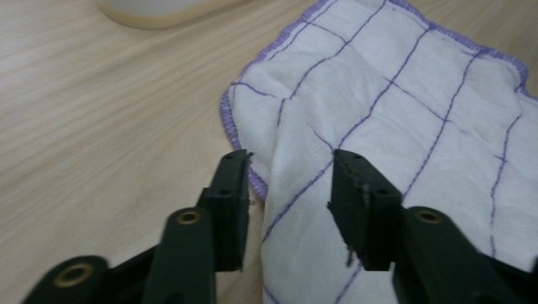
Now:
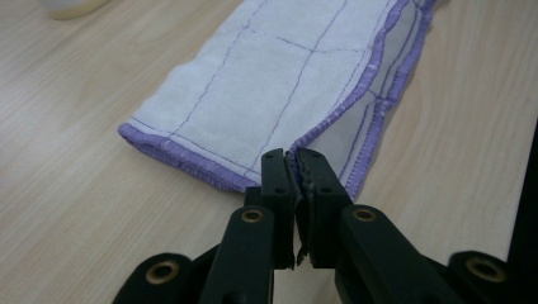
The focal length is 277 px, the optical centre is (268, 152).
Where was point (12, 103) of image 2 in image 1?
[15, 163]
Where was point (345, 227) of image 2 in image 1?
on the gripper
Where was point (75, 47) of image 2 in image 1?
[135, 90]
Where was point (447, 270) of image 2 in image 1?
on the gripper
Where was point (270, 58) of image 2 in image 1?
hidden
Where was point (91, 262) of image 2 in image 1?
out of view
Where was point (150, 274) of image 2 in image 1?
on the gripper
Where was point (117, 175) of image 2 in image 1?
out of view
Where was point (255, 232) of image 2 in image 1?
on the gripper
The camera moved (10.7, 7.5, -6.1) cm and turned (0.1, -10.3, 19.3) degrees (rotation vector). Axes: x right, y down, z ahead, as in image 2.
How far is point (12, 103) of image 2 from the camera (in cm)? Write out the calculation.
In image 1: (15, 163)
Lens distortion: small
Corrected for the turn = (15, 163) rotated by (-0.1, 10.3, -19.3) degrees = (108, 227)
Disparity in y = 227 - 103 = 124 px
Pixels from centre = 227 - 152 = 75 px
Depth = (focal length * move down - pixels from centre * move ahead) / disparity = (277 * 7.5 - 75 * (-6.1)) / 124 = (2077.5 - (-457.5)) / 124 = 2535 / 124 = 20.4 cm
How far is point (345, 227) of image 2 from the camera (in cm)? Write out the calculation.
In image 1: it moves with the camera, so can't triangulate
Depth ~ 6.8 cm
